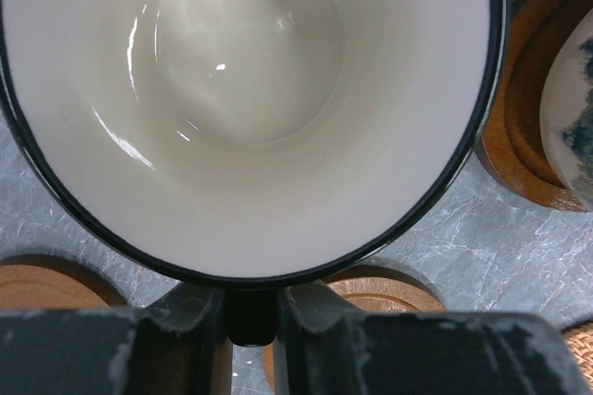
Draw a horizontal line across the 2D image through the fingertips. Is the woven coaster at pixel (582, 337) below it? yes
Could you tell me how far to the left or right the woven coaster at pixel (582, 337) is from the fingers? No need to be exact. 18 centimeters to the right
